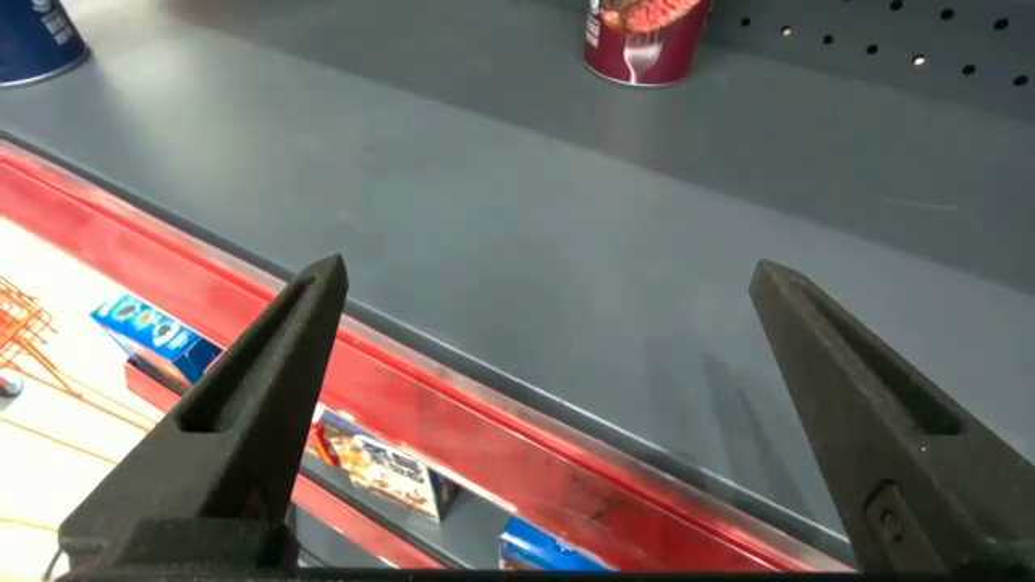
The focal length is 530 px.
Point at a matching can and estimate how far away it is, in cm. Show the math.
Pixel: (649, 37)
Edge pixels: (586, 43), (697, 43)
Size in the image = 697 - 586 = 111 px
Physical size: about 7.1 cm
Depth = focal length * physical size / size in the image = 530 * 7.1 / 111 = 33.9 cm
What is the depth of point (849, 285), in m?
0.23
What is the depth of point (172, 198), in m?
0.25
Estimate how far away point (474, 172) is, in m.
0.27
